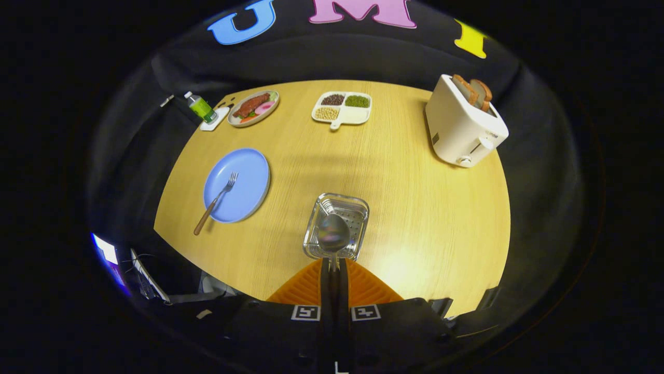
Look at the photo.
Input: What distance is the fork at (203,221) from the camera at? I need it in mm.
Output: 294 mm
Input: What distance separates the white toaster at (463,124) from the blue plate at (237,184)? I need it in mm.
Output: 495 mm
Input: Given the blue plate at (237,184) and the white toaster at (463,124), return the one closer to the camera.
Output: The white toaster
